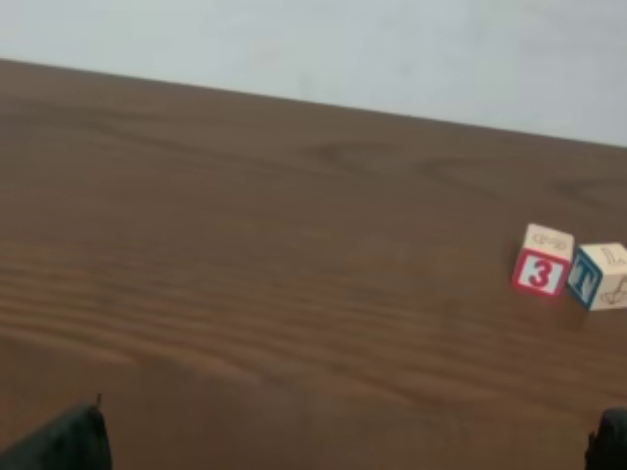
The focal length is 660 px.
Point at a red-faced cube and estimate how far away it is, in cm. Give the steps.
Position in the image: (541, 271)
Opposite edges: (535, 290), (554, 231)
Apparent size = sqrt((554 - 535)^2 + (290 - 231)^2) = 62 px
Actual size ≈ 3.8 cm
Depth = focal length * actual size / apparent size = 660 * 3.8 / 62 = 40.5 cm
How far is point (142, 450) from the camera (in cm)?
27.7
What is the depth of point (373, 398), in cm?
31.8
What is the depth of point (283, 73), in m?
0.593
